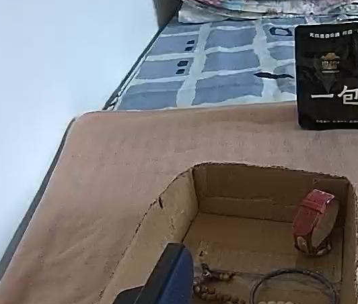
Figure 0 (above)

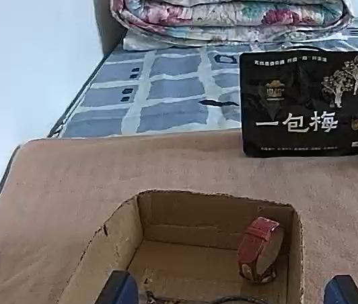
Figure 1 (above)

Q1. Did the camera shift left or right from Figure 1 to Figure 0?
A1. Left.

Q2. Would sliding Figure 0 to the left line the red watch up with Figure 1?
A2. Yes.

